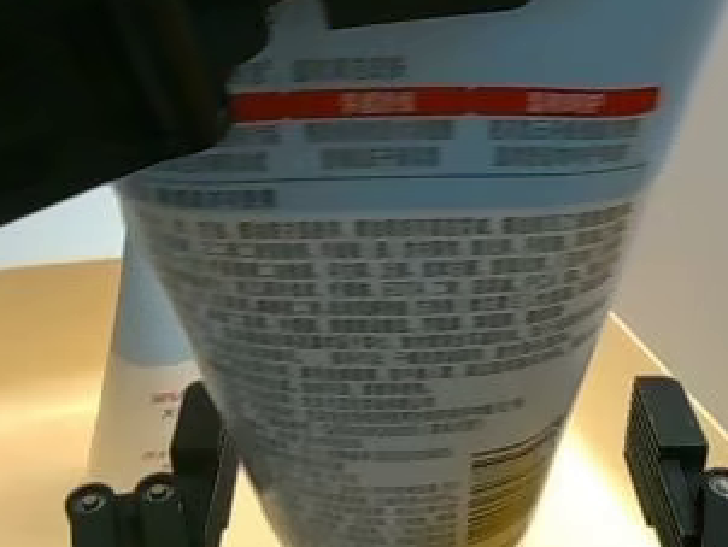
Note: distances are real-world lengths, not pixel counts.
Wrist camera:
**Q: distance between the spot at x=705, y=391 and the spot at x=116, y=336? A rough figure will do. Reply in plain English.**
Going straight from the spot at x=705, y=391 to the spot at x=116, y=336 covers 0.29 metres.

**Which of the spot at x=104, y=463 or the spot at x=705, y=391 is the shorter distance from the camera? Reply in plain English.**
Looking at the spot at x=104, y=463 and the spot at x=705, y=391, what sits nearer the lens is the spot at x=104, y=463.

**Who's farther from the camera here, the spot at x=44, y=372 or the spot at x=625, y=343? Reply in plain English.**
Of the spot at x=44, y=372 and the spot at x=625, y=343, the one farther from the camera is the spot at x=625, y=343.

**Depth to the spot at x=126, y=355, please. A rough figure will do. Reply in plain English.**
Measured from the camera, the spot at x=126, y=355 is 0.33 metres away.

**Guess how far the spot at x=116, y=336 is from the lens. A rough figure will do. Reply in plain English.**
In this image, the depth of the spot at x=116, y=336 is roughly 0.33 metres.

